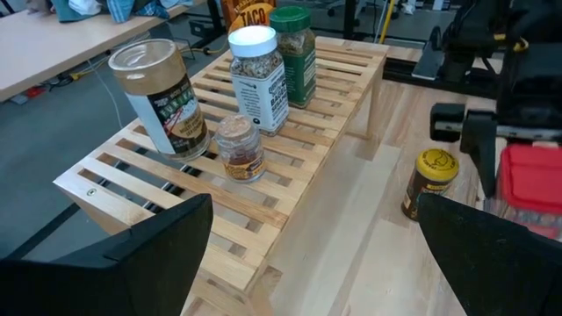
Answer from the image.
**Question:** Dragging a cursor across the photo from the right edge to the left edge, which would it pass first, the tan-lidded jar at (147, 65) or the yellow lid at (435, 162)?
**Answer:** The yellow lid

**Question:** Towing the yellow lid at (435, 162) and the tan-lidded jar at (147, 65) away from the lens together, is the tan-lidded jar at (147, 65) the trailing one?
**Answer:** Yes

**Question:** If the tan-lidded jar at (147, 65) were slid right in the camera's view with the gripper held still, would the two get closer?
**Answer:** Yes

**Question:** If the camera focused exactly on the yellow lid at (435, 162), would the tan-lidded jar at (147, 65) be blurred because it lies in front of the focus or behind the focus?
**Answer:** In front of the focus

